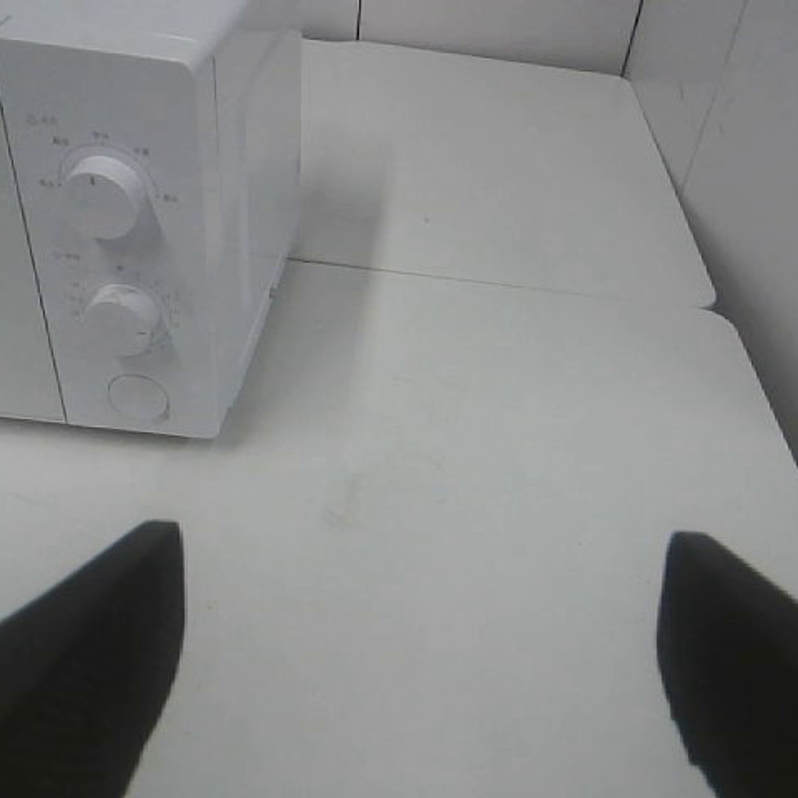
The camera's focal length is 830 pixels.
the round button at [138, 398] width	3 cm
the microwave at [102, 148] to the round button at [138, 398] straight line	16 cm
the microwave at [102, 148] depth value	40 cm
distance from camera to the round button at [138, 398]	49 cm
